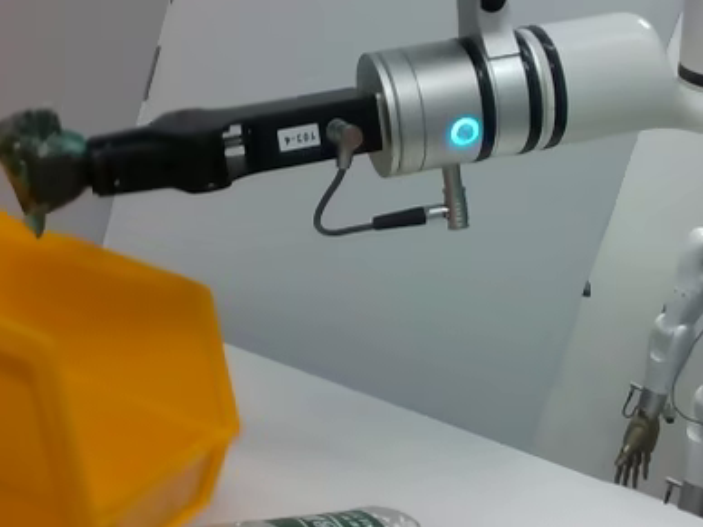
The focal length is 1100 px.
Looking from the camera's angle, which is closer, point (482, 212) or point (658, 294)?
point (482, 212)

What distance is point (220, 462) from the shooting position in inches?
20.24

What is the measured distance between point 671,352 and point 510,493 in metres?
1.752

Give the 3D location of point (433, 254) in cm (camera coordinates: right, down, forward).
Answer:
(6.7, -0.7, 89.5)

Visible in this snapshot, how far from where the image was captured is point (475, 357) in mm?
913

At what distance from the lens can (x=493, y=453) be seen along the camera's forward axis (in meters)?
0.782

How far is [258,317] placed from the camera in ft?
2.996

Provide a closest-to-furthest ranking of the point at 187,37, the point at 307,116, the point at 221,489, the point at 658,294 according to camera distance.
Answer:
the point at 307,116
the point at 221,489
the point at 187,37
the point at 658,294

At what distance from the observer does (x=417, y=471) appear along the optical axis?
2.334 ft

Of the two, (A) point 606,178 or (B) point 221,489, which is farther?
(A) point 606,178

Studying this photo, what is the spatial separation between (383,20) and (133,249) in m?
0.274

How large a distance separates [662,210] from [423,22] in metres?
1.799

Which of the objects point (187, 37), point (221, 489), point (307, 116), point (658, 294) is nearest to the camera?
point (307, 116)

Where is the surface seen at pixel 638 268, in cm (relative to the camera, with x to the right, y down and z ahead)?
(67.2, 1.3, 255.8)

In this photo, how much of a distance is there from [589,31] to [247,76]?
391 mm

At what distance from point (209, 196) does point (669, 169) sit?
72.09 inches

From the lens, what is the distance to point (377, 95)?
0.519 m

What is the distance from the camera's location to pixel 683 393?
2.410 m

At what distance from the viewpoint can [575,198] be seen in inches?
34.83

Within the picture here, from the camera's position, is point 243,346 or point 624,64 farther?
point 243,346

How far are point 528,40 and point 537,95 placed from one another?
2.8 cm

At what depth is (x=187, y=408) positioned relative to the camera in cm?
52.0

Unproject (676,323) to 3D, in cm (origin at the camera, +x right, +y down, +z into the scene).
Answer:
(69.9, 12.9, 235.1)
